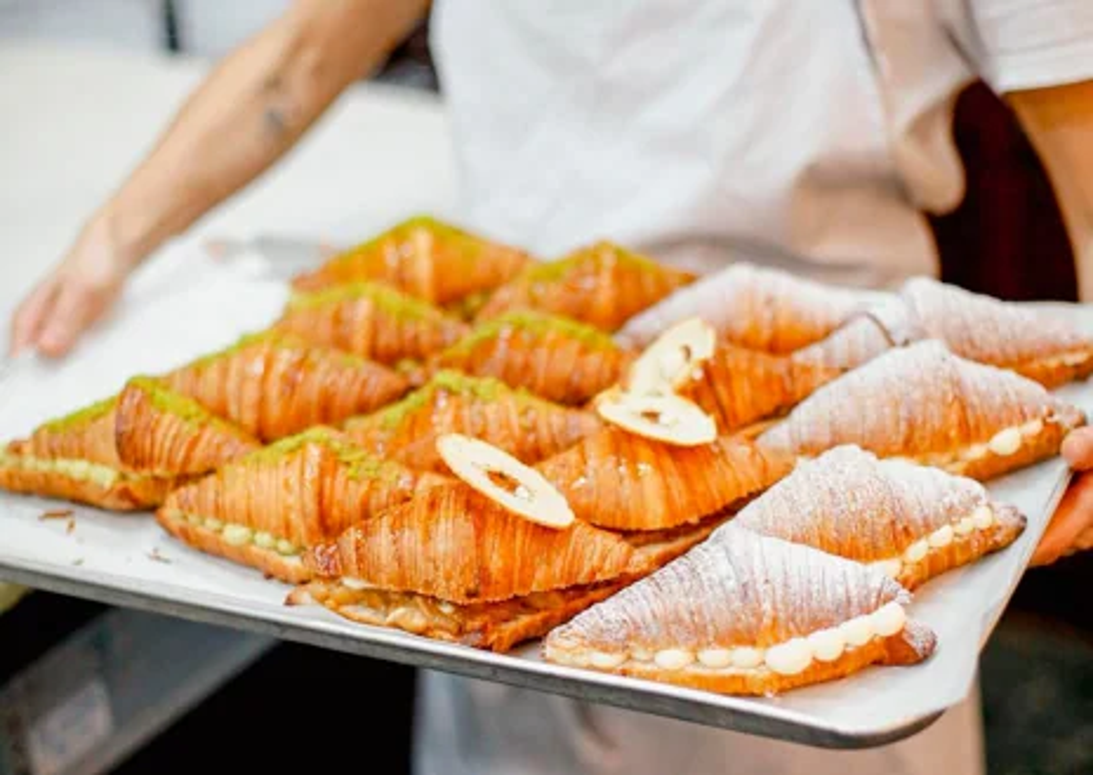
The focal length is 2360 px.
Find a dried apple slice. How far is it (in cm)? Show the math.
Pixel: (505, 481)
Edge pixels: (439, 439), (571, 521)
Apparent size = √((571 - 439)² + (521 - 439)²) = 155 px
Physical size ≈ 6.4 cm
Depth = focal length × physical size / apparent size = 2360 × 6.4 / 155 = 97.4 cm
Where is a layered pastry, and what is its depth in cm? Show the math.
Pixel: (745, 620)
Edge pixels: (547, 639), (924, 625)
Apparent size = √((924 - 547)² + (639 - 625)²) = 377 px
Physical size ≈ 14.5 cm
Depth = focal length × physical size / apparent size = 2360 × 14.5 / 377 = 90.8 cm
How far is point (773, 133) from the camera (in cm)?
124.8
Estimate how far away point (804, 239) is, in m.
1.264
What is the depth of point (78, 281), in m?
1.305
